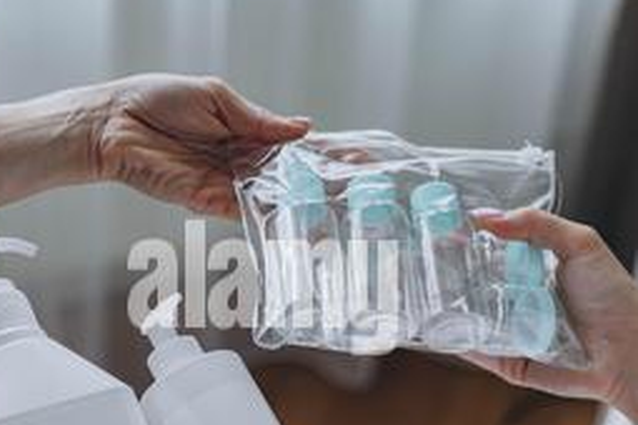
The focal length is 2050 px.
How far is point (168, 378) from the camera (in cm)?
104.2
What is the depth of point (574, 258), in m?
1.218
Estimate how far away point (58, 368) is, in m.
1.002
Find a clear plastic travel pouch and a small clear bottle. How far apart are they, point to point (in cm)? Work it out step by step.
Clear plastic travel pouch: pixel (401, 248), depth ≈ 117.7 cm
Small clear bottle: pixel (306, 261), depth ≈ 117.9 cm
Gap in the image plane ≈ 5.5 cm
Depth gap = 117.9 - 117.7 = 0.2 cm
Total distance = sqrt(gap in the image plane^2 + depth gap^2) = sqrt(5.5^2 + 0.2^2) = 5.5 cm
